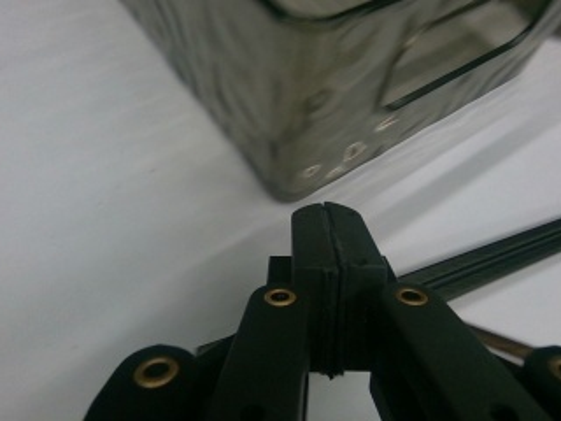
Figure out the depth difference between the spot at <97, 78> and the closer spot at <346, 269>
(in mm) Roughly is fine. 98
checking depth order, the spot at <211, 42> or the spot at <460, 213> nearer the camera? spot at <211, 42>
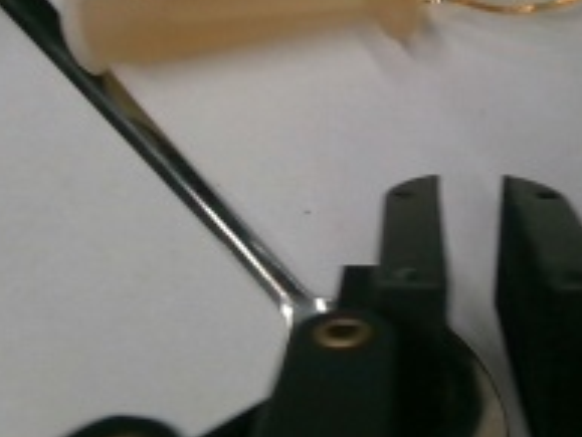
checking depth order, the spot at <104, 209> or the spot at <544, 363> nearer the camera? spot at <544, 363>
